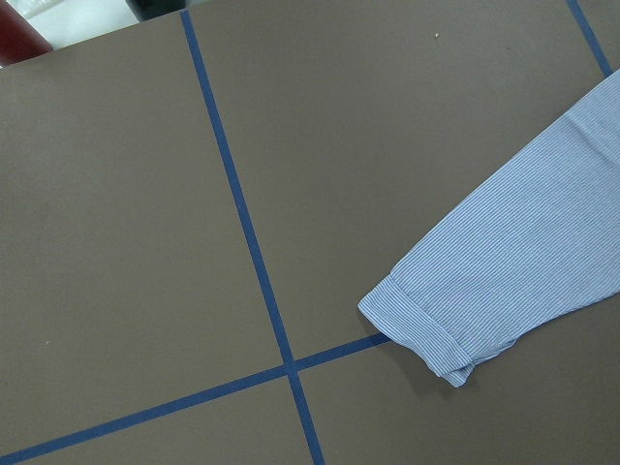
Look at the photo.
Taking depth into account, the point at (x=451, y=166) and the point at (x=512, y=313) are 15.4cm apart.
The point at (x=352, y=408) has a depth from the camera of 41.6cm.
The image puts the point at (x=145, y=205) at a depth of 45.9cm.
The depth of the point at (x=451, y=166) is 45.3cm.
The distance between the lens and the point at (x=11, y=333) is 44.1cm.
